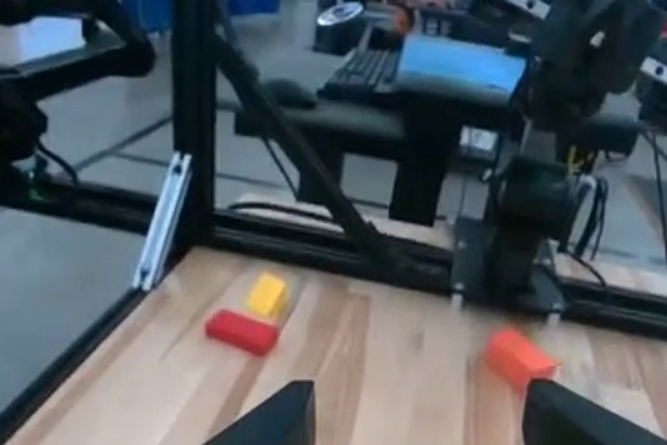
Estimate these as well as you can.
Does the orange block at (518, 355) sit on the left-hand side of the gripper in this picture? no
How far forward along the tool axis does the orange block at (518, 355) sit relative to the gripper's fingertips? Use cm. 39.3 centimeters
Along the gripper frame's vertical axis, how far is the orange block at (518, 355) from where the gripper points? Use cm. 17.5 centimeters down
